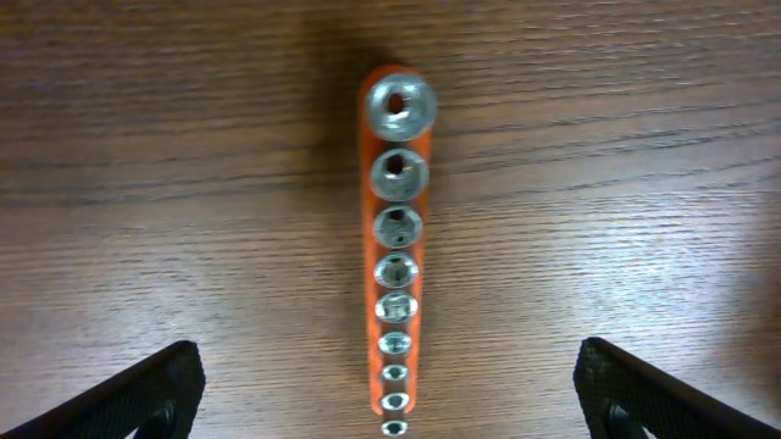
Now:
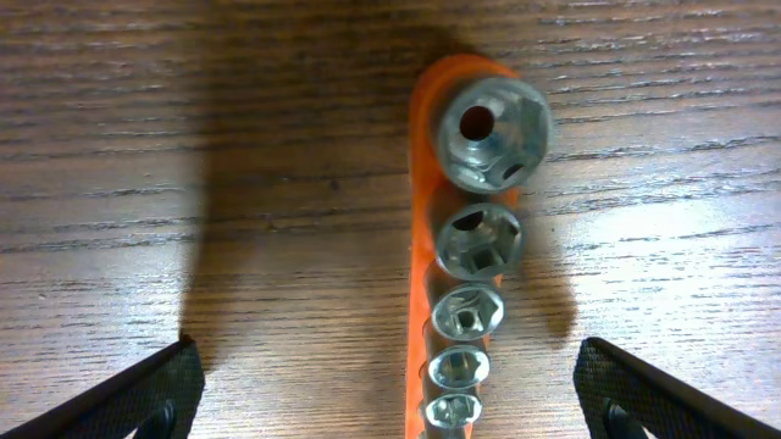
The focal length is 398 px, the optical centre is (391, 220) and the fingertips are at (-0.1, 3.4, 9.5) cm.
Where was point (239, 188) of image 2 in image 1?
[248, 155]
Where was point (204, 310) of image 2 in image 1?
[219, 248]
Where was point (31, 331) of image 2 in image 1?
[95, 266]
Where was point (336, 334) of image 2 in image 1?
[317, 268]
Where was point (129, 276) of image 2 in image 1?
[168, 221]
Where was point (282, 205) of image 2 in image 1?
[277, 166]
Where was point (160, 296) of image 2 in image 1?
[188, 238]
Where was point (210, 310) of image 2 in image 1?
[224, 248]
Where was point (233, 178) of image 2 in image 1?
[245, 148]
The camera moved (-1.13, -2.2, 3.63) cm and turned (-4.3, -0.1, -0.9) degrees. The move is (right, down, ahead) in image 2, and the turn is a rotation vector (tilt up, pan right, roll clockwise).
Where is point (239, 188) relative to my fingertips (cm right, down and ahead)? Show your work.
Match in image 1: (248, 155)
Lens distortion: small
With the camera's turn undone = (248, 155) rotated by (4.3, 0.1, 0.9) degrees = (248, 122)
Shift in y = 122 - 188 = -66 px
Pixels from centre = 122 - 220 = -98 px
Depth = (focal length · move down - pixels from centre · move ahead) / shift = (398 · (-2.2) - (-98) · 3.63) / (-66) = (-875.6 - (-355.74)) / (-66) = -519.86 / (-66) = 7.9 cm
Right of the camera = (x - centre x) · depth / focal length = (239 - 391) · 7.9 / 398 = -3.0 cm
Down from the camera = (y - centre y) · depth / focal length = (188 - 220) · 7.9 / 398 = -0.6 cm
From the fingertips = (right, down, depth) - fingertips = (-3.0, -0.6, 7.9) - (-0.1, 3.4, 9.5) = (-2.9, -4.0, -1.6) cm
Would closing now pinch that exact spot? no
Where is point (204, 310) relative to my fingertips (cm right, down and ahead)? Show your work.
Match in image 1: (219, 248)
Lens distortion: small
With the camera's turn undone = (219, 248) rotated by (4.3, 0.1, 0.9) degrees = (220, 215)
Shift in y = 215 - 310 = -95 px
Pixels from centre = 215 - 220 = -5 px
Depth = (focal length · move down - pixels from centre · move ahead) / shift = (398 · (-2.2) - (-5) · 3.63) / (-95) = (-875.6 - (-18.15)) / (-95) = -857.45 / (-95) = 9.0 cm
Right of the camera = (x - centre x) · depth / focal length = (204 - 391) · 9.0 / 398 = -4.2 cm
Down from the camera = (y - centre y) · depth / focal length = (310 - 220) · 9.0 / 398 = 2.0 cm
From the fingertips = (right, down, depth) - fingertips = (-4.2, 2.0, 9.0) - (-0.1, 3.4, 9.5) = (-4.1, -1.4, -0.5) cm
Would closing now pinch that exact spot? maybe
